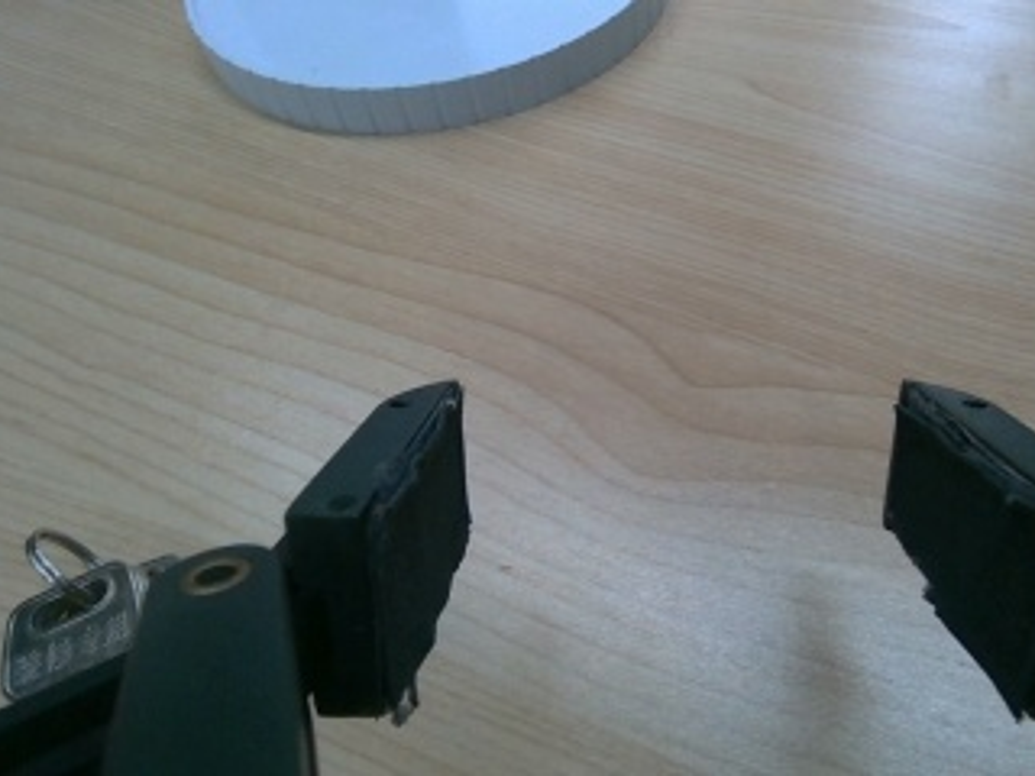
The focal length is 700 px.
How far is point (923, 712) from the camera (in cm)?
11.9
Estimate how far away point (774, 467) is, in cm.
14.5
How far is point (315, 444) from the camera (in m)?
0.154
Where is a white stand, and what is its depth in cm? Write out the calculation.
Pixel: (344, 66)
Edge pixels: (215, 67), (609, 67)
Apparent size = 609 - 215 = 394 px
Physical size ≈ 12.4 cm
Distance = focal length * physical size / apparent size = 700 * 12.4 / 394 = 22.0 cm
